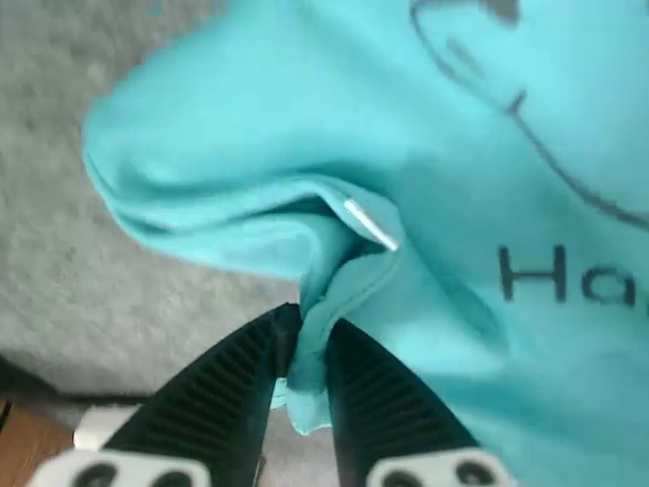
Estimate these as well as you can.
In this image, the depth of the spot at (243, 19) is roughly 104 millimeters.
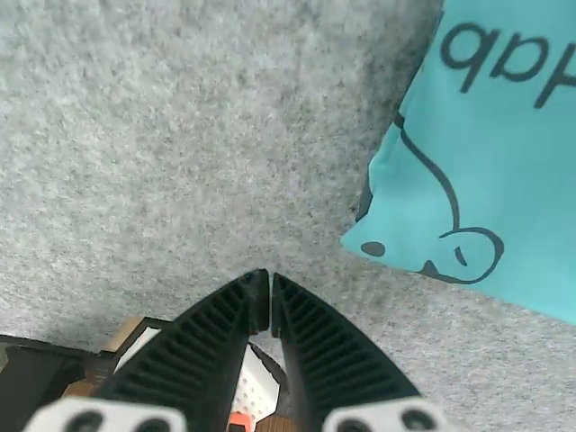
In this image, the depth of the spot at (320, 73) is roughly 152 millimeters.
